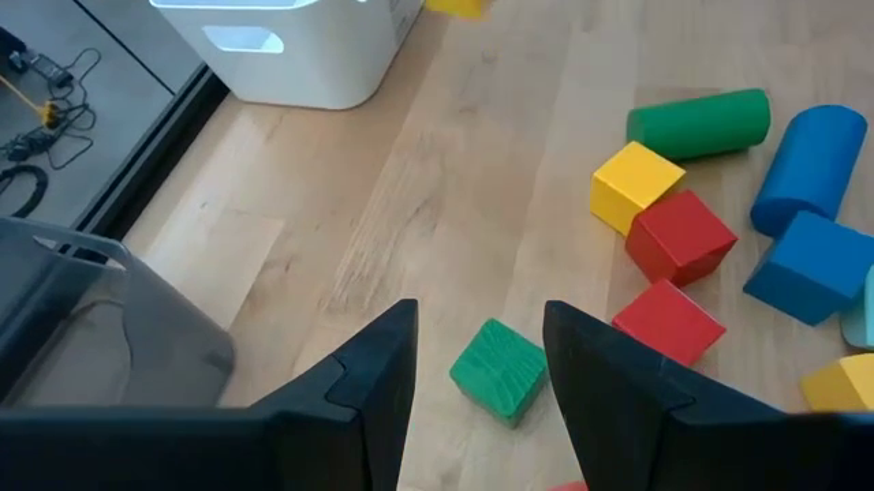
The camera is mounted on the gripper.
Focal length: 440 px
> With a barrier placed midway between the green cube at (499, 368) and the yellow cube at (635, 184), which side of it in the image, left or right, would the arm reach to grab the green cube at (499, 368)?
left
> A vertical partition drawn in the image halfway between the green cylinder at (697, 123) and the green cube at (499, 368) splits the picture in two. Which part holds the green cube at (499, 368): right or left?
left
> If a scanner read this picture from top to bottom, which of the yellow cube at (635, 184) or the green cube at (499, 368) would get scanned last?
the green cube
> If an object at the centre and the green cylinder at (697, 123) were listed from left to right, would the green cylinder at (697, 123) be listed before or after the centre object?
after
